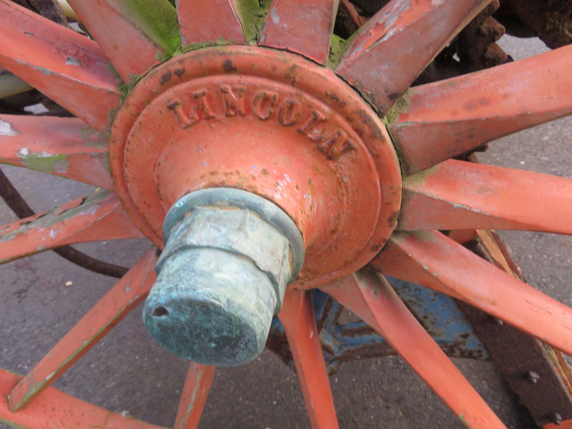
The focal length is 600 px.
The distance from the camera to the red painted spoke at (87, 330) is 0.570 m.
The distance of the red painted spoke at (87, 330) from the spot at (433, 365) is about 0.322 m.
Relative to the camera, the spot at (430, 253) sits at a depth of 0.489 m.
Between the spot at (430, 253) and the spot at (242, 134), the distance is 0.183 m.
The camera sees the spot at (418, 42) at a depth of 0.399 m.
